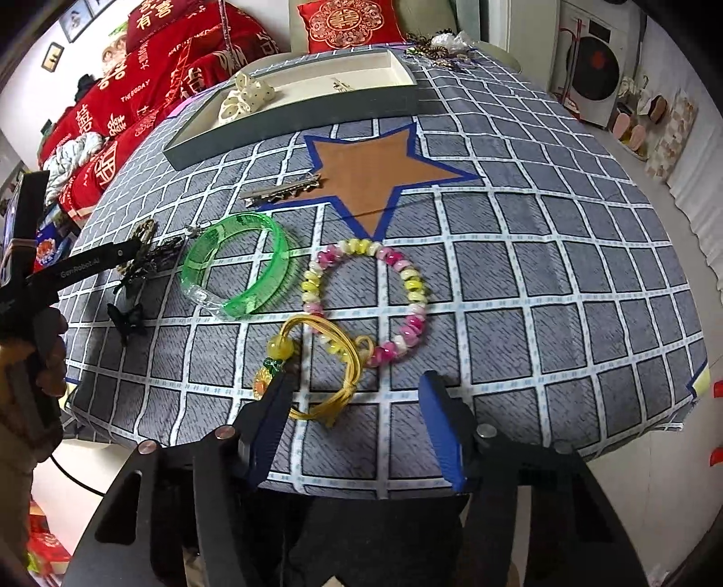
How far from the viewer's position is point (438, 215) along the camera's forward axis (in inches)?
6.35

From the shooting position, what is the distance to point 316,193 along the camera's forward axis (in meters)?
0.19

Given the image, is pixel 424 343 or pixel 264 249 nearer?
pixel 424 343

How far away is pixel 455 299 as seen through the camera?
0.14 m

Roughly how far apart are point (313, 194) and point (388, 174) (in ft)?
0.19

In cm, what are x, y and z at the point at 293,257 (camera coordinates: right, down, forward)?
(-3.7, -3.1, 16.5)

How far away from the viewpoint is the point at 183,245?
192 millimetres

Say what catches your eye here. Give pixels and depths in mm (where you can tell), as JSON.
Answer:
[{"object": "green bangle", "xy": [237, 269]}, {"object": "black bow clip", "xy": [127, 319], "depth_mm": 152}, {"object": "silver hair clip", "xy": [283, 190], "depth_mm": 189}, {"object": "pink-and-yellow bead bracelet", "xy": [366, 300]}, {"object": "yellow cord bracelet", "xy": [330, 357]}]

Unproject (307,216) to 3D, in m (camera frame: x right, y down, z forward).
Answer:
(-0.032, -0.062, 0.179)

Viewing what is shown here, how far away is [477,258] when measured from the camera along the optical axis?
145mm

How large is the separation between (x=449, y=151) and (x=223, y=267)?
19.5 centimetres

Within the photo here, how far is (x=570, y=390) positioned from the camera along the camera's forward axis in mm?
105

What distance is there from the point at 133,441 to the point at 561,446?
22.7 centimetres

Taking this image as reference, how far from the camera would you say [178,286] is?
17.4cm

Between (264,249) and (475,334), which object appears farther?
(264,249)

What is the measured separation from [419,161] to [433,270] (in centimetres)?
10.1

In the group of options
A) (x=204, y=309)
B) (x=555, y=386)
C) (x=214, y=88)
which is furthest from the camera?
(x=214, y=88)

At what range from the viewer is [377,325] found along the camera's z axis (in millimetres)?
139
